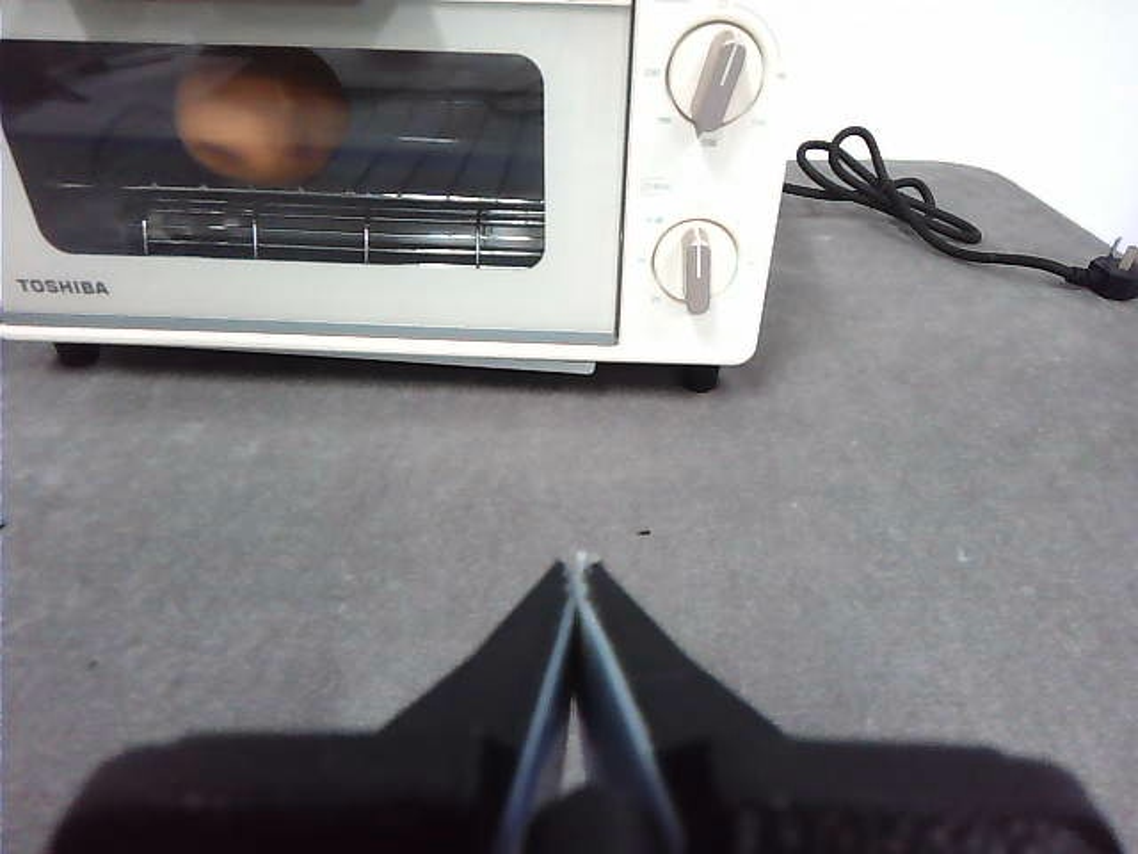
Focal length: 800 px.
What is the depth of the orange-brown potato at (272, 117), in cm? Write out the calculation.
Real size ≈ 7.0 cm
Opposite edges: (176, 117), (347, 117)
Size in pixels = 347 - 176 = 171 px
Depth = focal length × real size / size in pixels = 800 × 7.0 / 171 = 32.7 cm
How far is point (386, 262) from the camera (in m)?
0.359
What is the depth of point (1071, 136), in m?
0.740
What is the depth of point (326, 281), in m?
0.365
